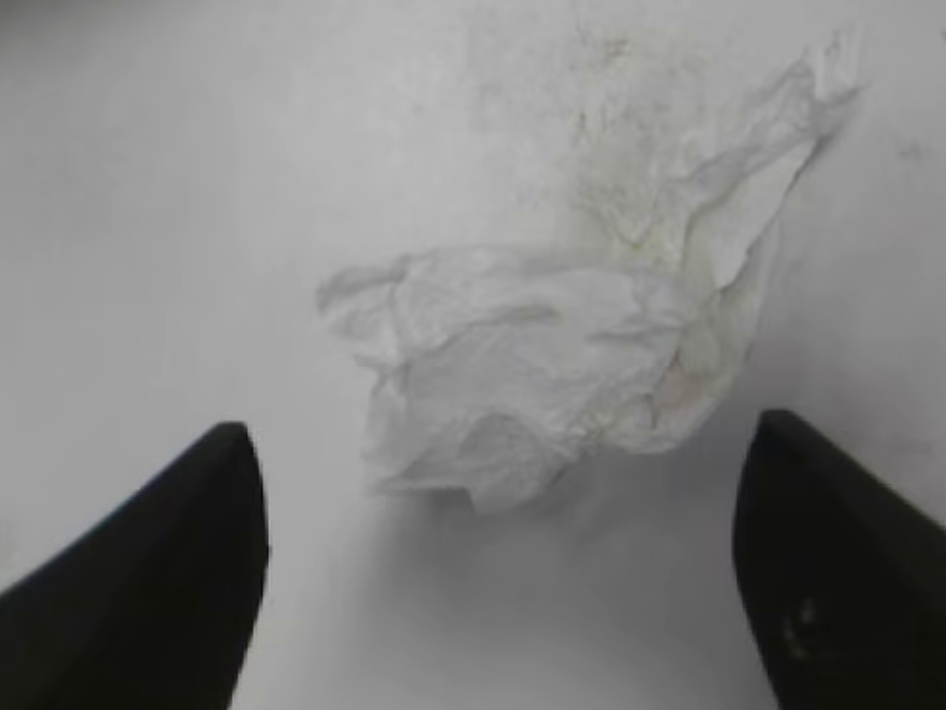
To reach the wad at (567, 346), the hand has to go right.
The approach-axis offset between the TCP and the wad at (567, 346) is 2.4 inches.
